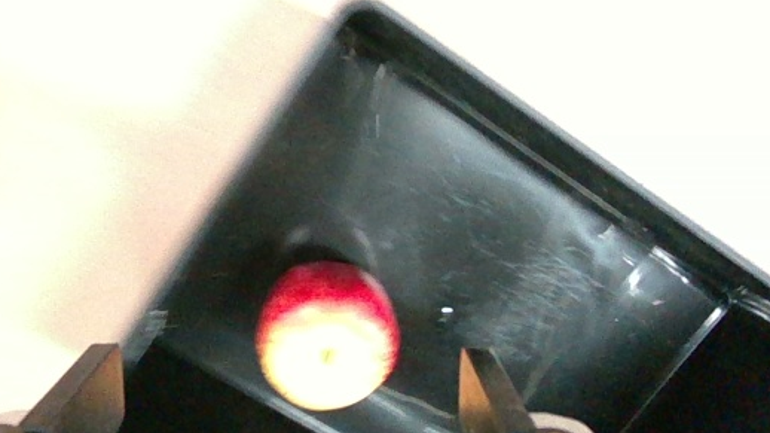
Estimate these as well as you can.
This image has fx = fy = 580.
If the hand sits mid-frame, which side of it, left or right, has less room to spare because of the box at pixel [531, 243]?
right
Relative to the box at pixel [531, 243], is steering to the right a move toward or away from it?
toward
